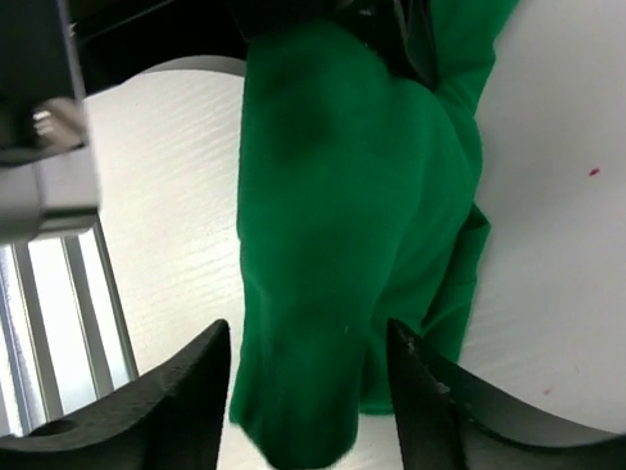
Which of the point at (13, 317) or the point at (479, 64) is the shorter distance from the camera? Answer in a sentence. Between the point at (13, 317) and the point at (479, 64), the one more in the foreground is the point at (479, 64).
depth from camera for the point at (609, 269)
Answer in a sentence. The photo places the point at (609, 269) at a depth of 7.0 inches.
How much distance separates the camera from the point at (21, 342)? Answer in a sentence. From the look of it, the point at (21, 342) is 9.5 inches from the camera.
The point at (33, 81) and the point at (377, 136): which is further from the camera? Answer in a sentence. Of the point at (33, 81) and the point at (377, 136), the one farther from the camera is the point at (377, 136).
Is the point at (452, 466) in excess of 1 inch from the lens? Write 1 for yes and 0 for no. 1
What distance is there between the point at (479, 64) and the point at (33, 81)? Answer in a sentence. The point at (479, 64) and the point at (33, 81) sit about 6.8 inches from each other.
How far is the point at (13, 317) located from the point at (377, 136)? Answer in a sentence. The point at (13, 317) and the point at (377, 136) sit about 8.3 inches from each other.
